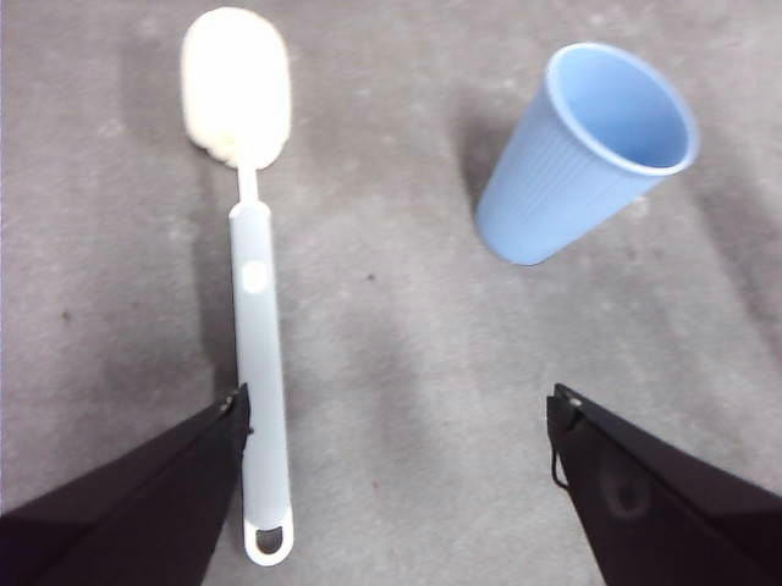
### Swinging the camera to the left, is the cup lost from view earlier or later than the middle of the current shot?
Earlier.

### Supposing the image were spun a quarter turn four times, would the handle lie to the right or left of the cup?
Left.

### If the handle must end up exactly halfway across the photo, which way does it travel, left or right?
Right.

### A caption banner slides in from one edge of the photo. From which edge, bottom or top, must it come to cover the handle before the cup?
Bottom.

